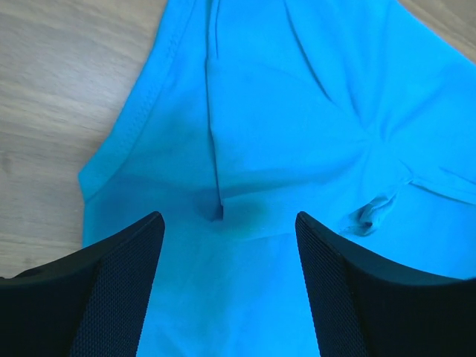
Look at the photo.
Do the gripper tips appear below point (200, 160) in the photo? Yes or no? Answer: Yes
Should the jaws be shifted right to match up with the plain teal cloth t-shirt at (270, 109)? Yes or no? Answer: Yes
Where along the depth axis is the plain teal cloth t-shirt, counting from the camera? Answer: 187 millimeters
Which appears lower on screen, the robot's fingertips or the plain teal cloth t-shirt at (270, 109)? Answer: The robot's fingertips
